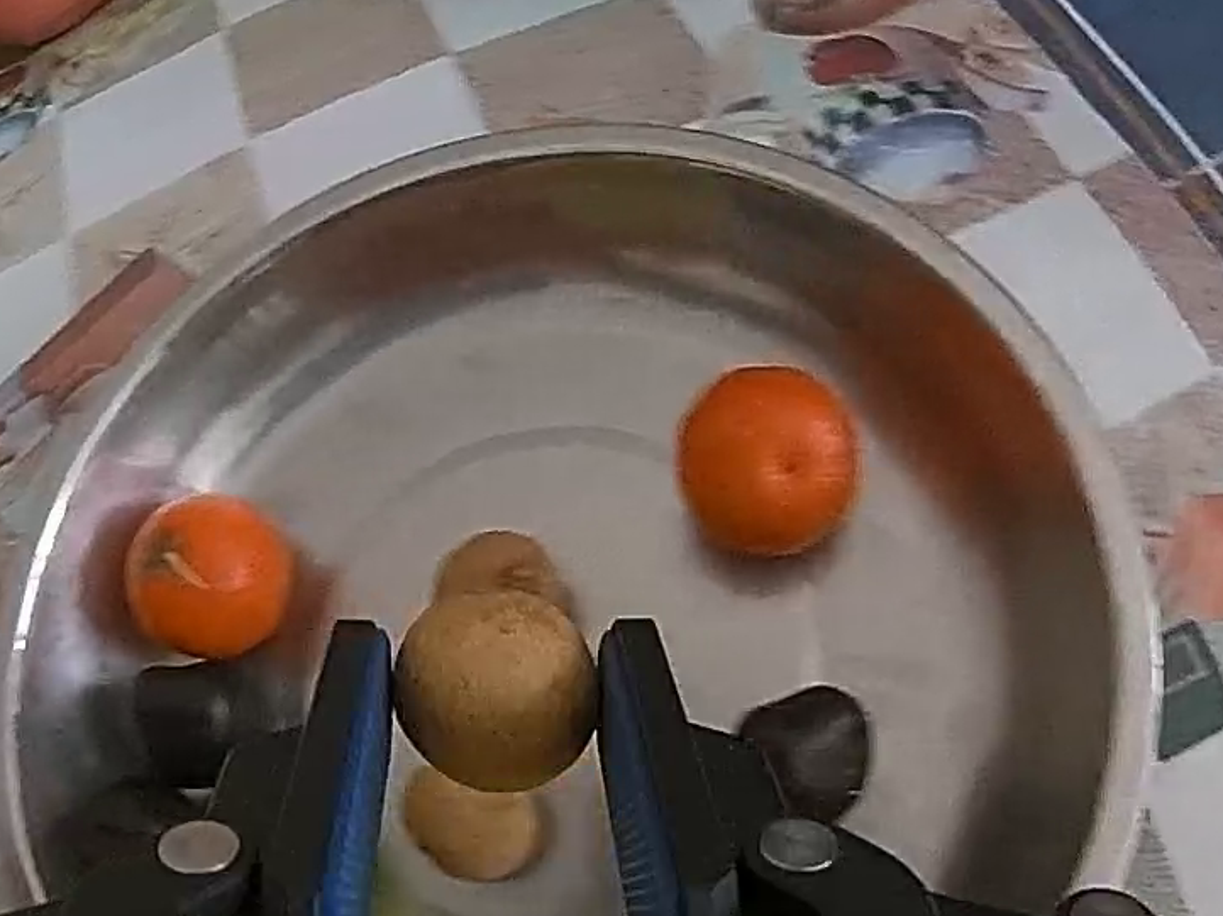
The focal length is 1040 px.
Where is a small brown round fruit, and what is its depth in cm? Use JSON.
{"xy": [490, 684], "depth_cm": 11.3}
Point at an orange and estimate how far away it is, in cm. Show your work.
Pixel: (763, 447)
Opposite edges: (767, 366), (767, 556)
Size in pixels = 556 − 366 = 190 px
Real size ≈ 3.6 cm
Distance from the camera = focal length × real size ÷ size in pixels = 1040 × 3.6 ÷ 190 = 19.7 cm
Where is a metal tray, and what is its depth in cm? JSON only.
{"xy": [471, 341], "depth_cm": 25.0}
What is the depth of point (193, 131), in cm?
31.6
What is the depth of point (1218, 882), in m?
0.148
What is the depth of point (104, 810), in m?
0.191
